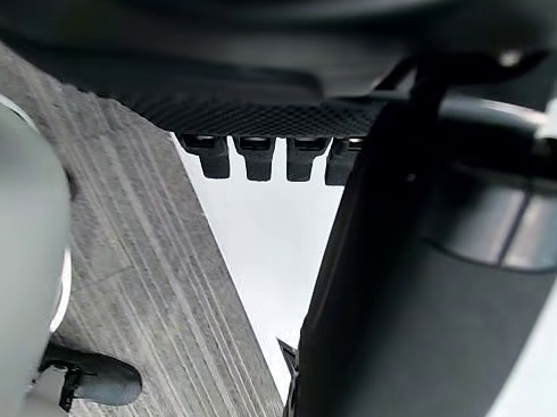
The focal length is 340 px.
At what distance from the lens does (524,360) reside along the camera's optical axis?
0.596ft

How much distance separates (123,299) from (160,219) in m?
0.15

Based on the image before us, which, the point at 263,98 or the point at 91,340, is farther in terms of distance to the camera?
the point at 91,340

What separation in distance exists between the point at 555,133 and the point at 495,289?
133mm

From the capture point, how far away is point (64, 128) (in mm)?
527

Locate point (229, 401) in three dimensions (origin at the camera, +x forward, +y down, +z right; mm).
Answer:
(628, 376, -96)

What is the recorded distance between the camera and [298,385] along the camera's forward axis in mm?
58

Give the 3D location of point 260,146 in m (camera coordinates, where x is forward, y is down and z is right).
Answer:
(0.132, -0.024, -0.007)

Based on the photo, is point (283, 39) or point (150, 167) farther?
point (150, 167)

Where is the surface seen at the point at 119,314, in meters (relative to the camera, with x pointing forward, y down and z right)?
(0.548, 0.176, -0.263)

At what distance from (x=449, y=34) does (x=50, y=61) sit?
5.7 cm

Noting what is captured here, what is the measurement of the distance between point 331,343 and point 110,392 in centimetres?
62.3

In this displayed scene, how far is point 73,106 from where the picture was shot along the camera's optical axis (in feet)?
1.76

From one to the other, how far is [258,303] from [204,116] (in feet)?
1.72

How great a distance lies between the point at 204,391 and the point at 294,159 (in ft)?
2.00

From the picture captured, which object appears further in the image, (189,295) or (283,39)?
(189,295)

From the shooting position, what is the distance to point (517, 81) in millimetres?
47

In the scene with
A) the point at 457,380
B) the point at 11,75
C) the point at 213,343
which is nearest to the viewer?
the point at 457,380

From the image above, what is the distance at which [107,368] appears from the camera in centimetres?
52.8

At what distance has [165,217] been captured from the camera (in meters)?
0.59

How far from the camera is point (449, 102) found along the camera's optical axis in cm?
4.4

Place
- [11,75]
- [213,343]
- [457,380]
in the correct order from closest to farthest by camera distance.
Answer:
[457,380]
[11,75]
[213,343]

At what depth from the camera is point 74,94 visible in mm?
536
